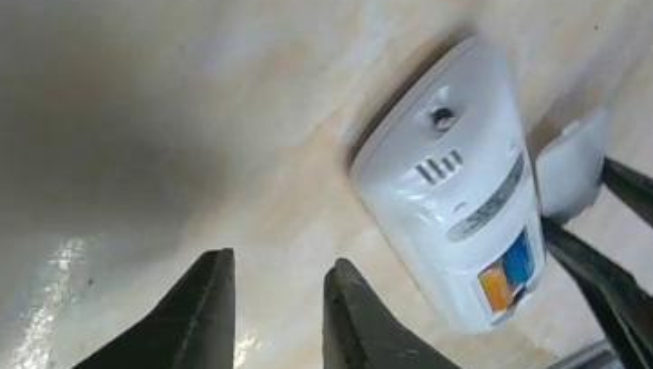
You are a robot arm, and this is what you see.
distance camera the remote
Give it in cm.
18.6 cm

